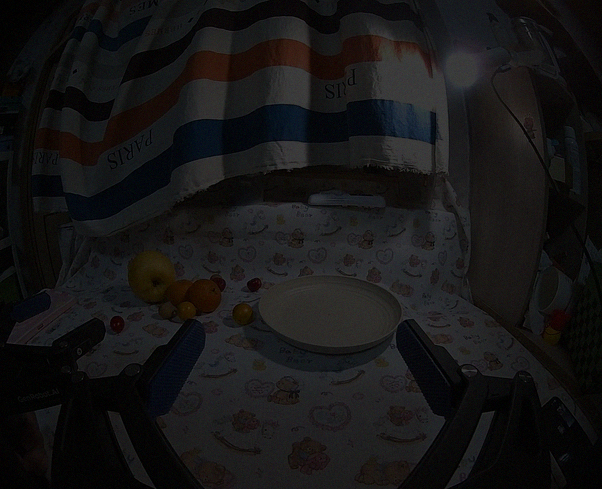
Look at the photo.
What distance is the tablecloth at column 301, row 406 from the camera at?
0.170 m
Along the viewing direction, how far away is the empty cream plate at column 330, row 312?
0.319 m
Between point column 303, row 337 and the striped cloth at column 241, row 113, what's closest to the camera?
point column 303, row 337
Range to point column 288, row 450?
0.126 m
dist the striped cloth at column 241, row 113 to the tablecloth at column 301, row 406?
0.421 m
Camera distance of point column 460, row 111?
0.338 m
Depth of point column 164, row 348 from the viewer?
0.074 m
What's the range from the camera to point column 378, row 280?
0.430 m
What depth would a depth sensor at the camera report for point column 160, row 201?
0.342 m
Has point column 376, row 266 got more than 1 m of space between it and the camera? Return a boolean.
false
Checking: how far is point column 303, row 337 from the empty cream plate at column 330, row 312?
0.069 m
